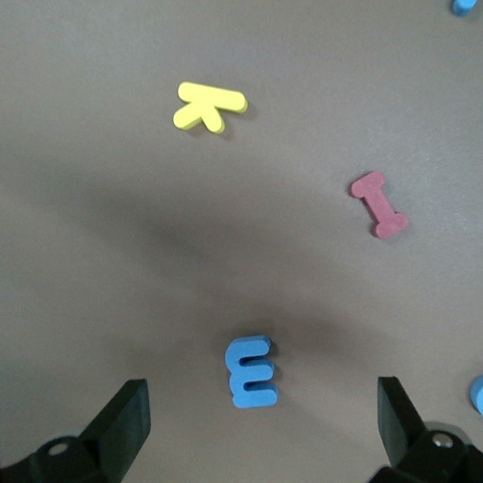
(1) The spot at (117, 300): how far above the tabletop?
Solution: 0.000 m
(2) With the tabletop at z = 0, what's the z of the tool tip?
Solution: 0.044 m
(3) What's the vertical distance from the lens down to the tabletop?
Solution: 0.198 m
